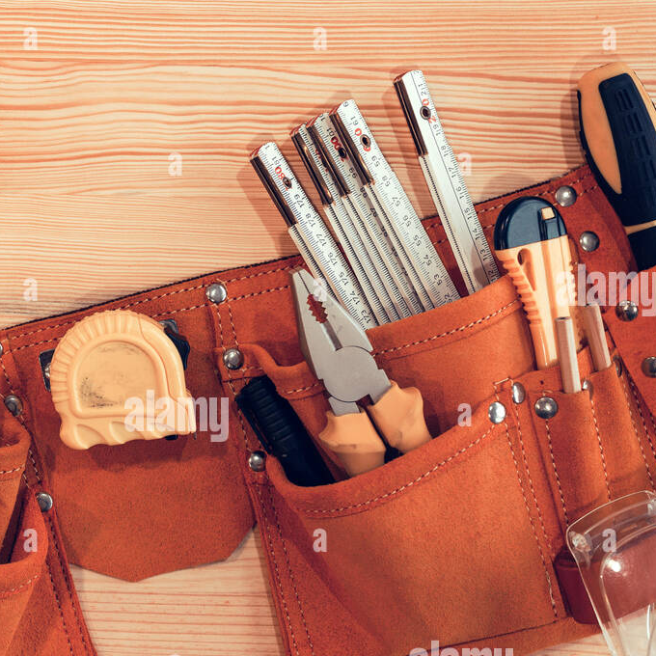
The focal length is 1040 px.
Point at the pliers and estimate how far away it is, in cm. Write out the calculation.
Pixel: (355, 383)
Endpoints: (300, 270), (385, 458)
Span in the image = √((385 - 300)² + (458 - 270)²) = 206 px
Actual span ≈ 9.4 cm
Distance from the camera = focal length × actual span / span in the image = 1040 × 9.4 / 206 = 47.5 cm
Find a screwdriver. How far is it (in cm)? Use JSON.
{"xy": [637, 182], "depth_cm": 48.6}
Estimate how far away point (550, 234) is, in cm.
48.2
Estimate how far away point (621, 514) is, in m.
0.498
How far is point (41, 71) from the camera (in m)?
0.525
